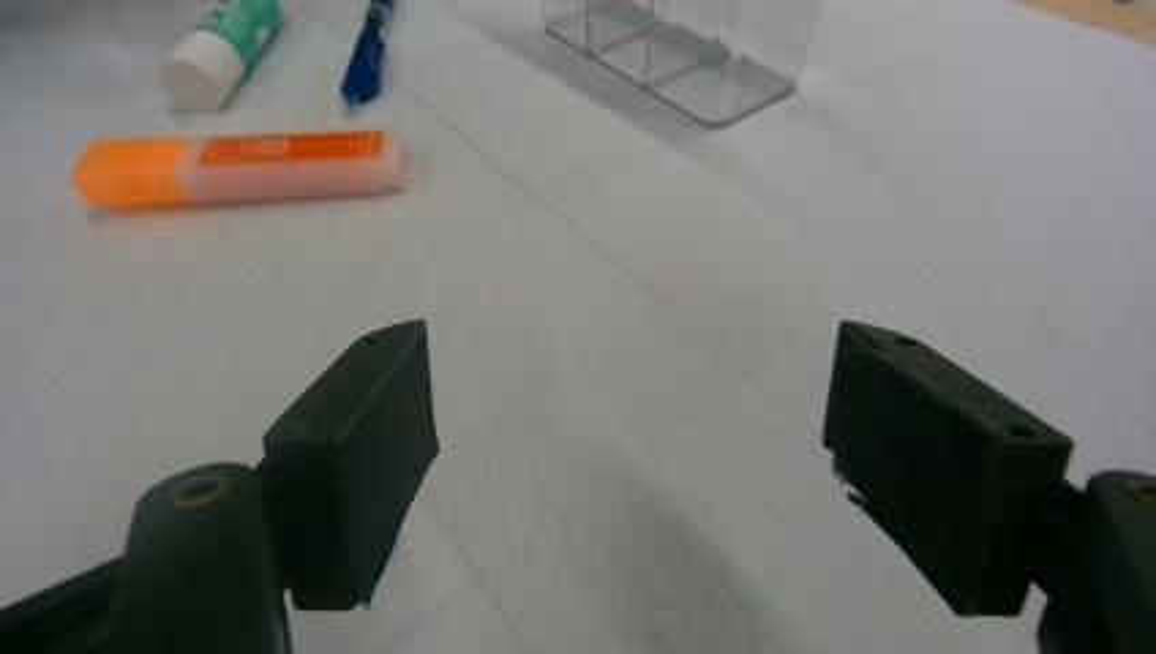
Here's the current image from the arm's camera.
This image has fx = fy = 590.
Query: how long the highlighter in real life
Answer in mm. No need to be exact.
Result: roughly 116 mm
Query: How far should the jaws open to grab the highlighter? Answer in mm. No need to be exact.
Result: roughly 25 mm
